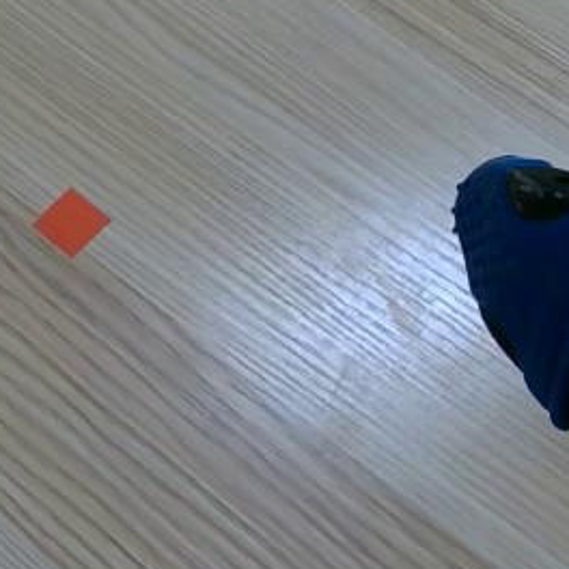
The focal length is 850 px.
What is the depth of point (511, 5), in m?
0.371
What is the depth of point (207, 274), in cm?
29.9
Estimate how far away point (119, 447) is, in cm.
27.0
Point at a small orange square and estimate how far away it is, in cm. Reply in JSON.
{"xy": [72, 220], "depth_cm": 29.9}
